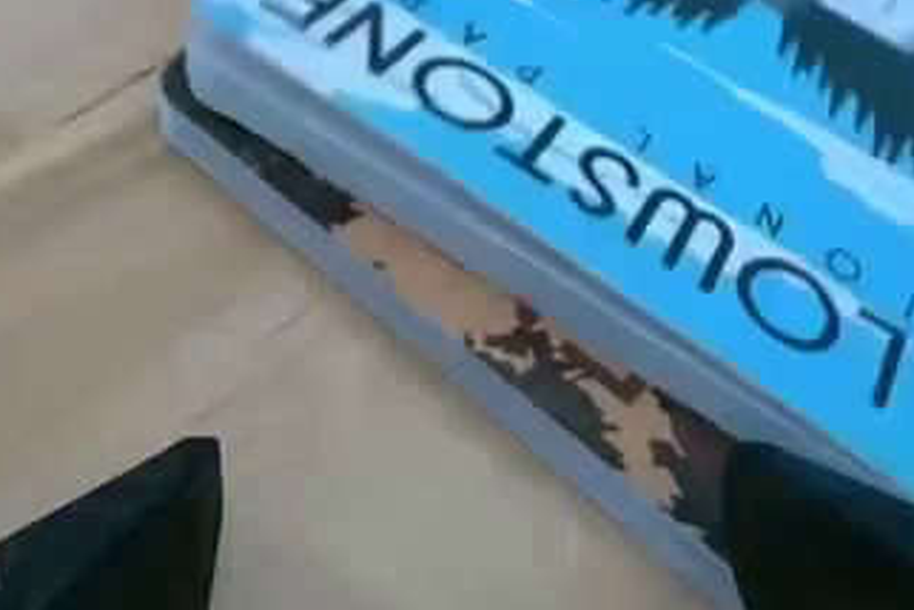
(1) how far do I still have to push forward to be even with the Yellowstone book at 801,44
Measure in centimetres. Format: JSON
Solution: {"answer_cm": 6.1}
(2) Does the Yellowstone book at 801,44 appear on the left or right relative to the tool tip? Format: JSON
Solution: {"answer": "right"}
